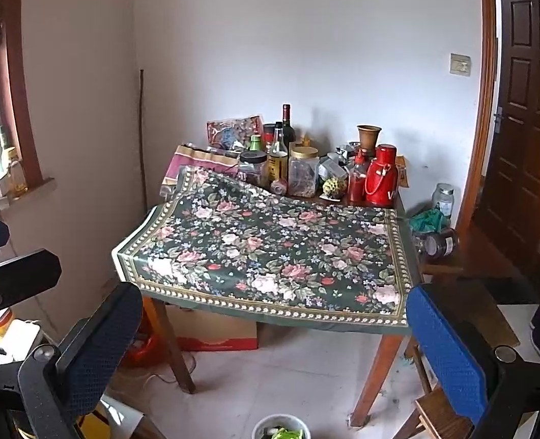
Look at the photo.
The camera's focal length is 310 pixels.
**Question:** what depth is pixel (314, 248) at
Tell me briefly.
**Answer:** The distance from the camera to pixel (314, 248) is 30.0 in.

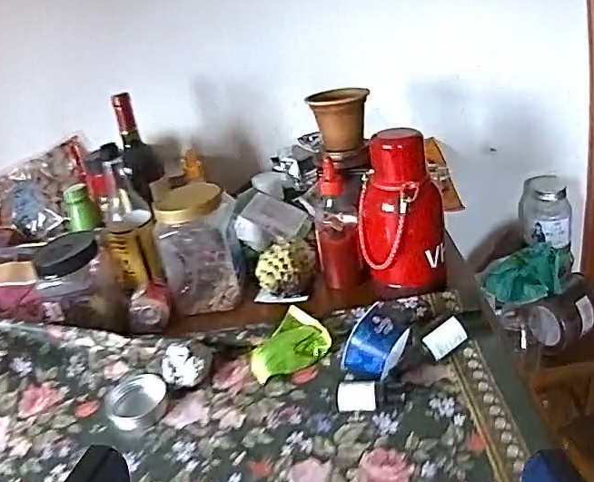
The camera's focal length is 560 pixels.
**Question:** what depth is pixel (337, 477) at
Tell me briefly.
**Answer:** The distance from the camera to pixel (337, 477) is 17.7 in.

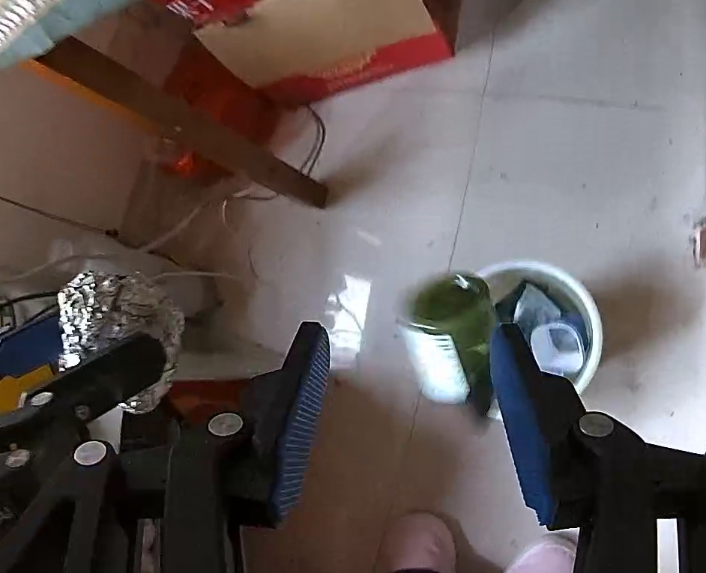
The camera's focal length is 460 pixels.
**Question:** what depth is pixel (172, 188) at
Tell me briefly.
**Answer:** The distance from the camera to pixel (172, 188) is 38.7 in.

